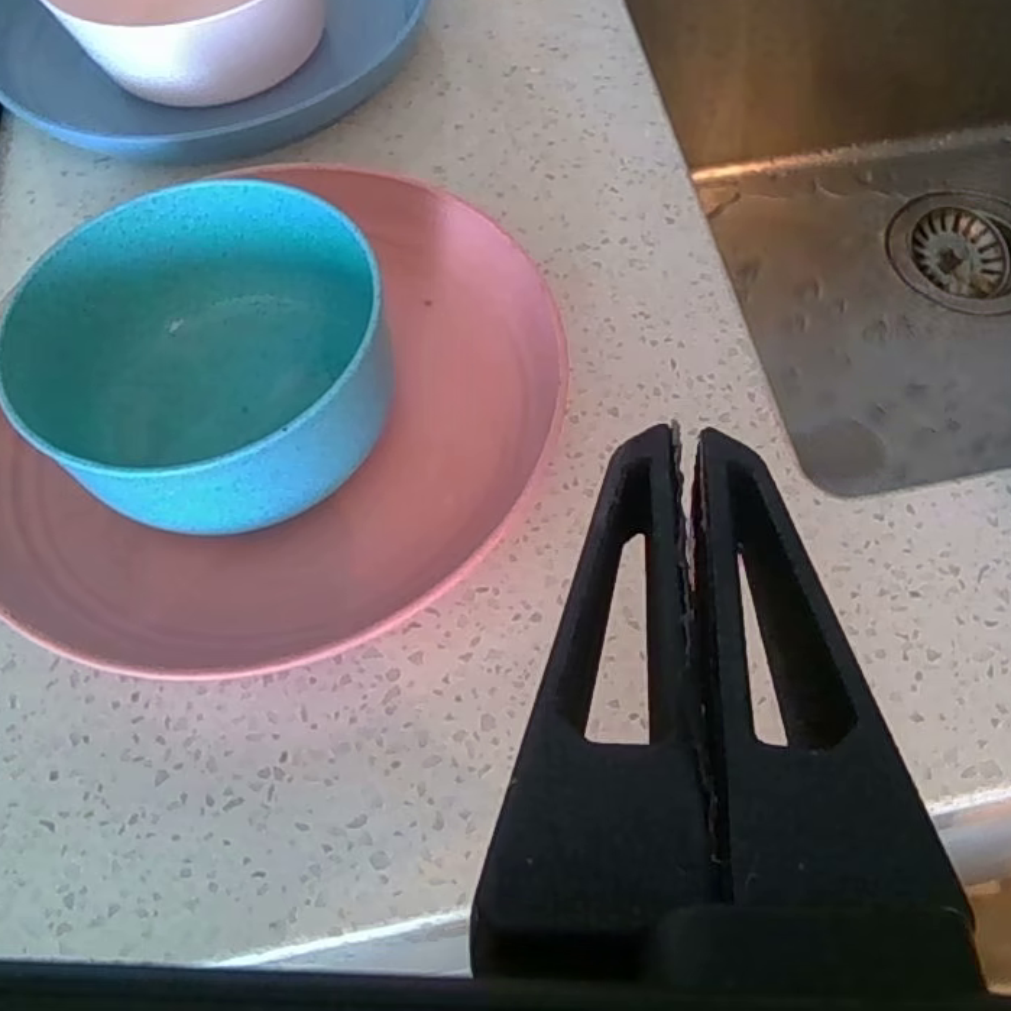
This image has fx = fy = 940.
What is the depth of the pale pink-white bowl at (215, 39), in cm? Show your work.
Actual size: about 9.6 cm
Edge pixels: (75, 39), (318, 39)
Size in the image = 318 - 75 = 243 px
Depth = focal length * actual size / size in the image = 940 * 9.6 / 243 = 37.1 cm
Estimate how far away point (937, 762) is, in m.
0.273
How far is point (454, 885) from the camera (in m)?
0.253
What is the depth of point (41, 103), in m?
0.387
